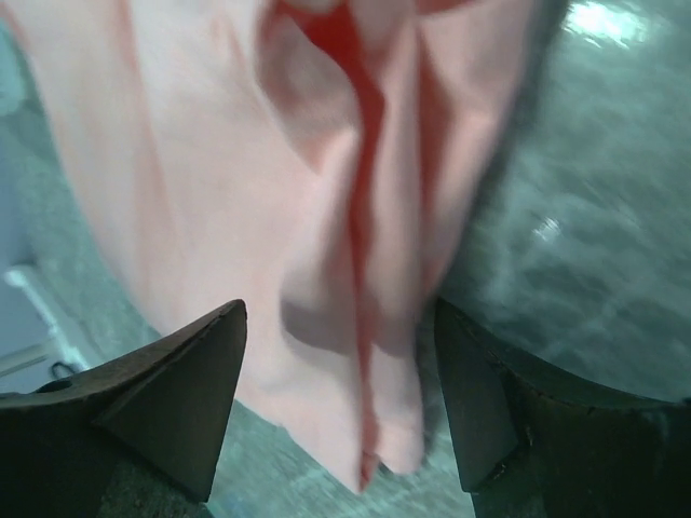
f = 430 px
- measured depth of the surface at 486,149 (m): 0.110
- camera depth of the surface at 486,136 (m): 0.108
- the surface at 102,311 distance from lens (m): 0.452
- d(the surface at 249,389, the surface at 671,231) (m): 0.183
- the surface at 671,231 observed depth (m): 0.097
